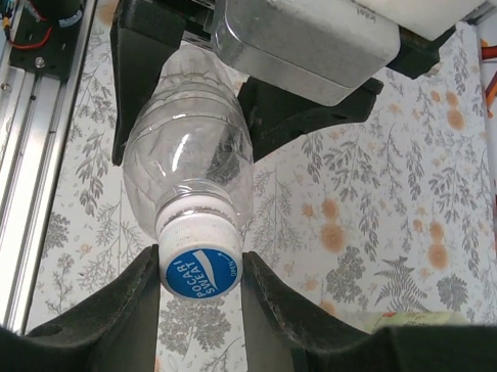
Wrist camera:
viewer distance to the bottle at pixel (187, 158) - 16.9cm
the white cap at pixel (200, 252) width, estimated - 2.8cm
the white cap at pixel (200, 252) distance from lens - 13.1cm
